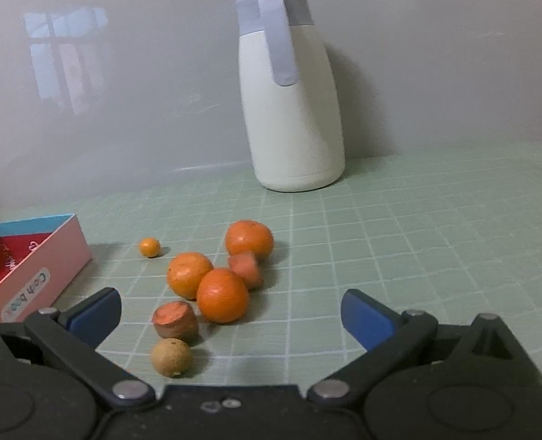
Q1. What is the distance between the camera and point (258, 152)?
A1. 45 centimetres.

Q2. Length of the straight line joining point (352, 251) and point (235, 228)?
A2. 11 centimetres

Q3. distance from camera to point (352, 251)?
A3. Depth: 31 centimetres.

Q4. How far is point (27, 271) away from point (293, 113)?
A4. Roughly 34 centimetres.

Q5. Please give distance of point (143, 300) from point (393, 308).
A5. Just about 21 centimetres.

Q6. Depth to point (143, 300), please.
A6. Its depth is about 28 centimetres.

